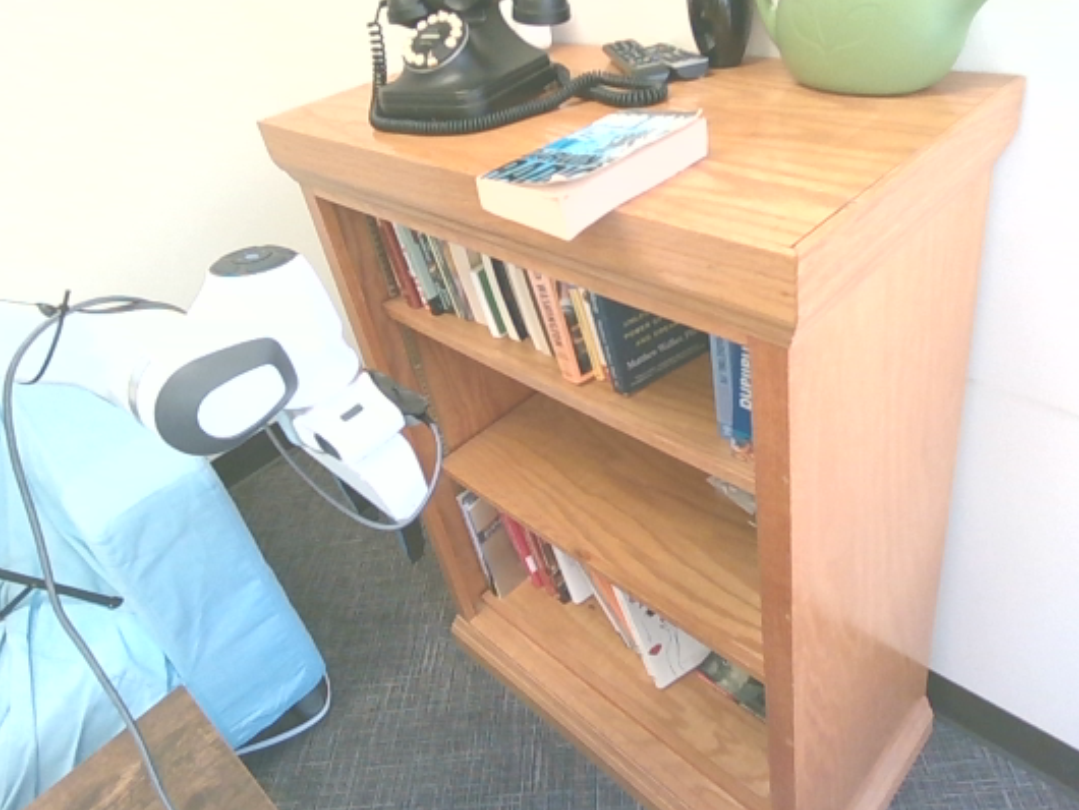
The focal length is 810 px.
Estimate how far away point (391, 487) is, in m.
0.70
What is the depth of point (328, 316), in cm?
68.3
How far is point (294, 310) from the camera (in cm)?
65.5
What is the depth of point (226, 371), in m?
0.61
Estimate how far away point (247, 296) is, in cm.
63.3
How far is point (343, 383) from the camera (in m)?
0.70
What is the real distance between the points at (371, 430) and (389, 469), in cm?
3.8
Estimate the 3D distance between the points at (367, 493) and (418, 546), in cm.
9.6
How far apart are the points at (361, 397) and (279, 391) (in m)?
0.09
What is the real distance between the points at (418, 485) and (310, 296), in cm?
19.3
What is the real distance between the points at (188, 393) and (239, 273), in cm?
10.1
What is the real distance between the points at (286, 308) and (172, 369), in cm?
9.5
